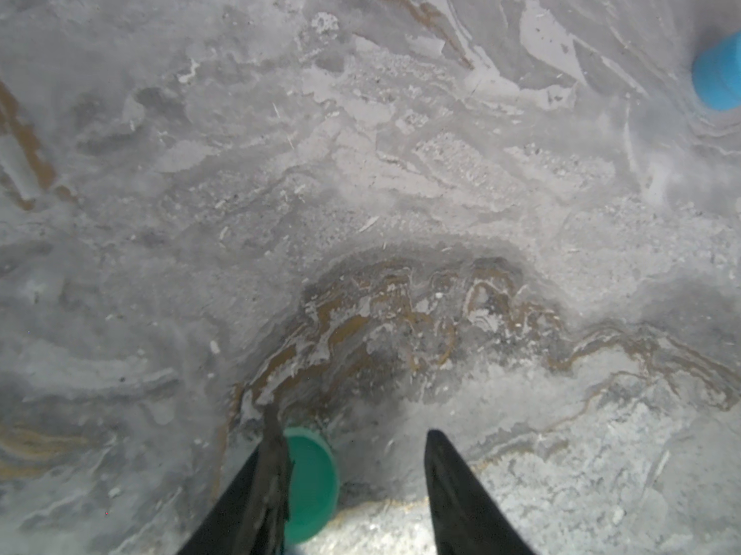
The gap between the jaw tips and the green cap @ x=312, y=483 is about 0.6 inches.
